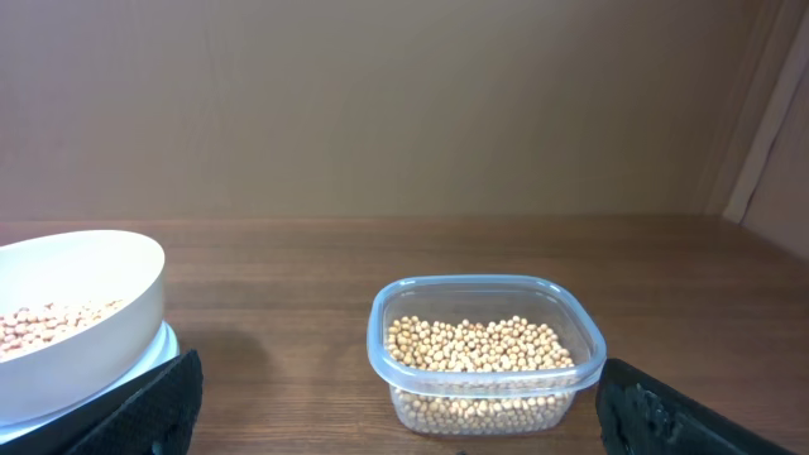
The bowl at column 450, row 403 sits 19 centimetres from the gripper's fingertips.
